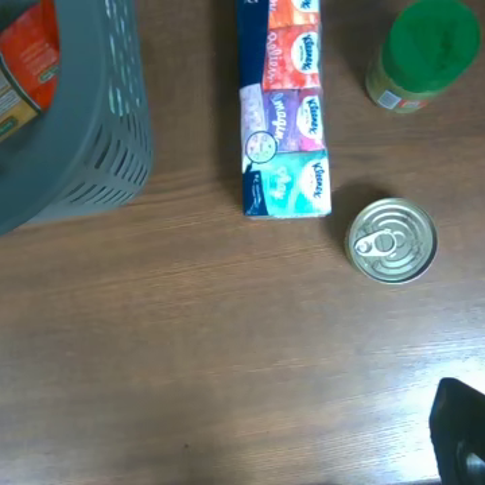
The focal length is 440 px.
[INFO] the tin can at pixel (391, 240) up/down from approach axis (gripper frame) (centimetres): down by 9
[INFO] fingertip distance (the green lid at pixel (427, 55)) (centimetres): 34
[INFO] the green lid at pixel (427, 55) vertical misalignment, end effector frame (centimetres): up by 6
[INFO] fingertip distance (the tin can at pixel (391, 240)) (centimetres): 33
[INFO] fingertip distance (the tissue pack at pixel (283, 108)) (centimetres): 32
